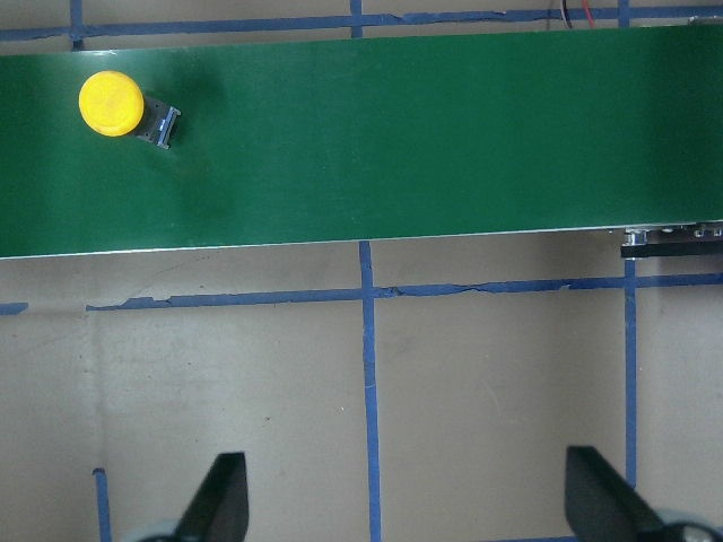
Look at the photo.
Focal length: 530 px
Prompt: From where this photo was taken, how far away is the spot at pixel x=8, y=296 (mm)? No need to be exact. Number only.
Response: 467

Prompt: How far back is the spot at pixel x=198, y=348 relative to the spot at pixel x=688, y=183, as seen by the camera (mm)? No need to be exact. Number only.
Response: 76

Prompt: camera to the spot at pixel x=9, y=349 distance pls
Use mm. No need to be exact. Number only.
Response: 471

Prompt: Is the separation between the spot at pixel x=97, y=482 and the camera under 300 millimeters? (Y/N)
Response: N

